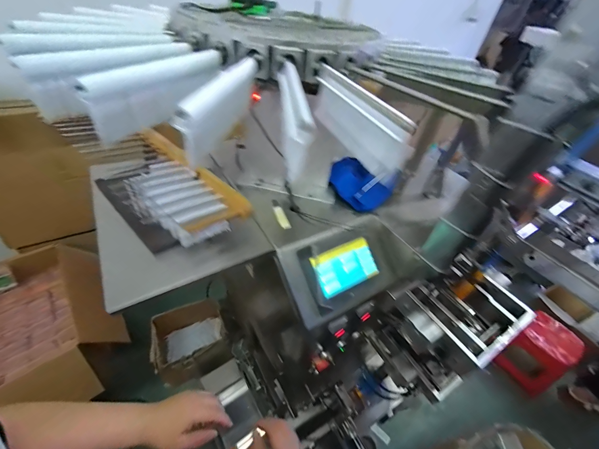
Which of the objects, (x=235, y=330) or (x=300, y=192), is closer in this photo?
(x=300, y=192)

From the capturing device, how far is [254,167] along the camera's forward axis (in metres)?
0.677

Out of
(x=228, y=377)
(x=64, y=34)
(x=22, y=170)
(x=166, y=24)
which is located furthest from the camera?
(x=22, y=170)

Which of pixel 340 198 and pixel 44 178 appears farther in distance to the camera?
pixel 44 178

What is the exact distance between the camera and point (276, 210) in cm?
62.4

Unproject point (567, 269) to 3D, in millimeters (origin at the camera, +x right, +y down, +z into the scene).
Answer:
(1647, 274, 1622)

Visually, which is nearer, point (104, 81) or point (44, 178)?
point (104, 81)

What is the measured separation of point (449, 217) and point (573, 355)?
4.329 ft

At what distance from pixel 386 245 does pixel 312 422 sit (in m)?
0.646

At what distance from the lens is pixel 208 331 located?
1424 millimetres

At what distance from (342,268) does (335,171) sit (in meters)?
0.274

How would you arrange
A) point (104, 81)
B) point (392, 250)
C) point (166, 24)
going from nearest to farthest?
point (104, 81), point (166, 24), point (392, 250)

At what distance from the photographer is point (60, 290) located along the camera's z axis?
1210mm

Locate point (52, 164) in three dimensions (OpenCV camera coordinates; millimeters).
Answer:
(-1074, -262, 1147)

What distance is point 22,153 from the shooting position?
1057 mm

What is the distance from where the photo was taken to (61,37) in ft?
1.216

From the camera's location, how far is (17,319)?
1100 mm

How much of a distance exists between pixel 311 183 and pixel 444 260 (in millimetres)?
340

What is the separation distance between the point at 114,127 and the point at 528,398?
6.461ft

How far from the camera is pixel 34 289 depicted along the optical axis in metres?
1.183

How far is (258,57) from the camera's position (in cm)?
39.3

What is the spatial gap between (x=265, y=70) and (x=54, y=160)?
1237 millimetres

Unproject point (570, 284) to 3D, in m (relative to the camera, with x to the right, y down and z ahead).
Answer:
(1.646, 0.362, 1.604)
